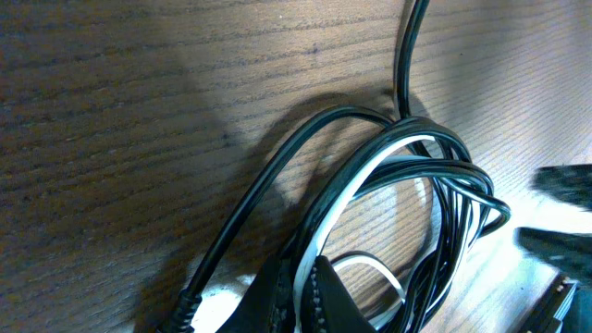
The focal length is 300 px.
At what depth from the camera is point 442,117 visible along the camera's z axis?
149 mm

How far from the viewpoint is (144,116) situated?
0.233ft

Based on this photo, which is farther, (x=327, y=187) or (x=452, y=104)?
(x=452, y=104)

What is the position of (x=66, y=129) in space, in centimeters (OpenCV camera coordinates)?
(-4.9, -0.8, 6.3)

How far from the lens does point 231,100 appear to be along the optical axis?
0.083 m

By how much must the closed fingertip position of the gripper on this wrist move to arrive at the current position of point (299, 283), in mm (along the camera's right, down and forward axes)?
(1, 0, -9)

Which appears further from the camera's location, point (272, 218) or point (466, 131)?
point (466, 131)

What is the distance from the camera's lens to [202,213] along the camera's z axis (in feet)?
0.281

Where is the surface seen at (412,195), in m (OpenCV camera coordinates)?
(0.057, 0.014, 0.149)

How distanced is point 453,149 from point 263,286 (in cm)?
10.4

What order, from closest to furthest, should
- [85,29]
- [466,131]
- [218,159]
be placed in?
[85,29] < [218,159] < [466,131]

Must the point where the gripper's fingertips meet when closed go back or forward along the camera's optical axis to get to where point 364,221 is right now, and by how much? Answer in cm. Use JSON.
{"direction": "forward", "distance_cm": 3.7}

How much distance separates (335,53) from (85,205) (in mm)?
83

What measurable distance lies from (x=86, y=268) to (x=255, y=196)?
0.150ft

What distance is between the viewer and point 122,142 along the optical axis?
0.228 feet

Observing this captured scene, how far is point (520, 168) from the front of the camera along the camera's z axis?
23.9 centimetres

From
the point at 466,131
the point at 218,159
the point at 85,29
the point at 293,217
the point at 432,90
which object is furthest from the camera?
the point at 466,131

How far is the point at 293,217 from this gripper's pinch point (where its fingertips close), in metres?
0.019

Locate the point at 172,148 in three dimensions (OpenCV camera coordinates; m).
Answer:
(-0.032, -0.005, 0.076)

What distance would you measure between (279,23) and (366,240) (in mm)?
97

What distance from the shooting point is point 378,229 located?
0.140 metres

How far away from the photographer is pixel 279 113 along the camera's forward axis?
9.3cm

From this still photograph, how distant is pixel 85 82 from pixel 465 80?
162 millimetres

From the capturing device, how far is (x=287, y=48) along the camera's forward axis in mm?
89

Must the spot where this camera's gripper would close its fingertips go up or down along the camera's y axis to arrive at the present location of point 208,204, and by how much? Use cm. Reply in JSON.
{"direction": "up", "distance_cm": 2.3}

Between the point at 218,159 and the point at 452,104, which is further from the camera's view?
the point at 452,104

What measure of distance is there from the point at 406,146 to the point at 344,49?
0.053 metres
